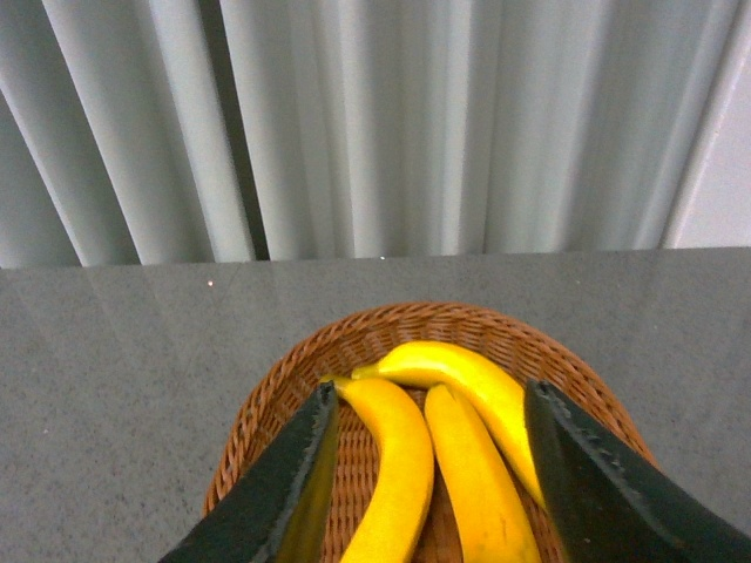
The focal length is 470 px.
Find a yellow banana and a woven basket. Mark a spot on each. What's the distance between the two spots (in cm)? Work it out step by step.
Yellow banana: at (494, 527), depth ≈ 25.5 cm
Woven basket: at (358, 339), depth ≈ 38.9 cm
Offset across the image ≈ 11.9 cm
Depth offset = 38.9 - 25.5 = 13.4 cm
Total distance = √(offset across the image² + depth offset²) = √(11.9² + 13.4²) = 17.9 cm
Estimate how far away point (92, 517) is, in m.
0.32
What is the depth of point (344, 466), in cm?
33.7
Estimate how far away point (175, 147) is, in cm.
57.6
